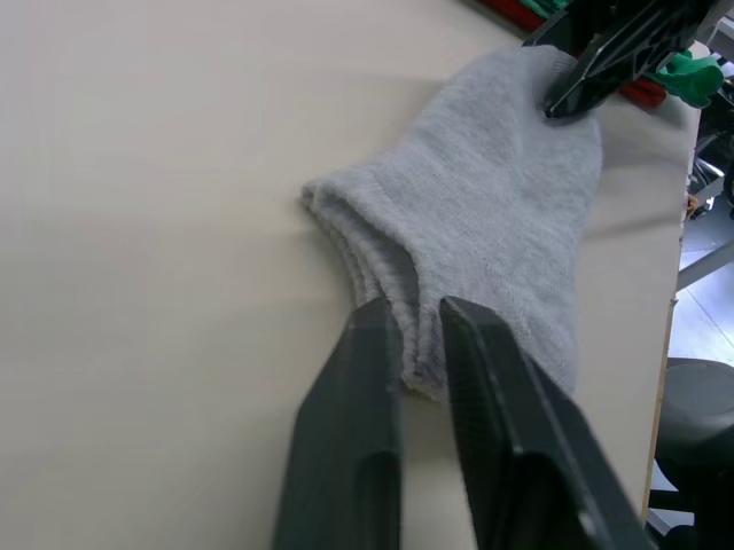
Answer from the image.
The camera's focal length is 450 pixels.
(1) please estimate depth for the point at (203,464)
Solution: 0.092 meters.
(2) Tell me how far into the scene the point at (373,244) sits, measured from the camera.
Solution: 0.119 meters.
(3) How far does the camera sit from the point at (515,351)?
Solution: 0.073 meters.
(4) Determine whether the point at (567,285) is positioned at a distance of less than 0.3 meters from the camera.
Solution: Yes.
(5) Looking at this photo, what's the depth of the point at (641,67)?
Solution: 0.209 meters.
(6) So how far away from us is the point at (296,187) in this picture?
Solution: 0.143 meters.
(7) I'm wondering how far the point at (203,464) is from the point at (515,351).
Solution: 0.065 meters.
